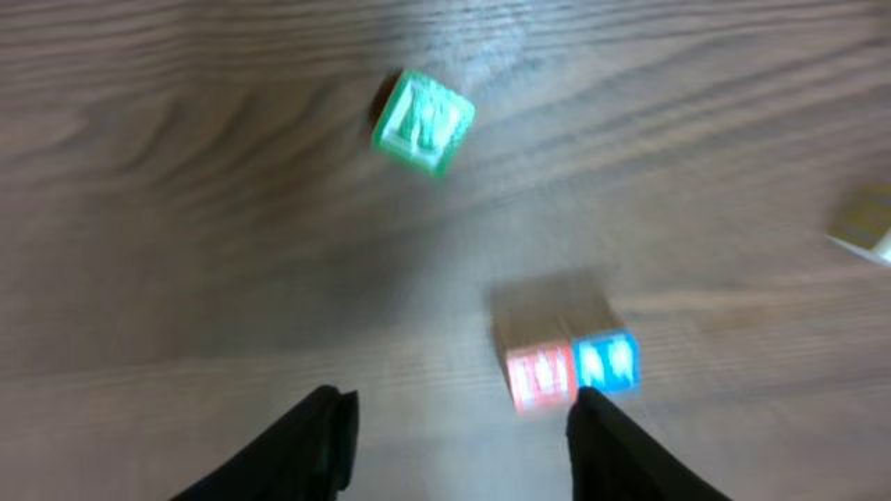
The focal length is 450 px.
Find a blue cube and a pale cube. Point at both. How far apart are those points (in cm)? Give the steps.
Blue cube: at (607, 361), depth ≈ 20.5 cm
Pale cube: at (868, 221), depth ≈ 21.4 cm
Difference in the image plane ≈ 14.3 cm
Depth difference = 21.4 - 20.5 = 0.9 cm
Straight-line distance = √(difference in the image plane² + depth difference²) = √(14.3² + 0.9²) = 14.3 cm
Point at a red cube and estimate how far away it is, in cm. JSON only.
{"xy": [540, 376], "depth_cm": 20.4}
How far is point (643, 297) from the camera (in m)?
0.229
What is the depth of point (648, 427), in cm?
26.3
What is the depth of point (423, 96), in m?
0.155
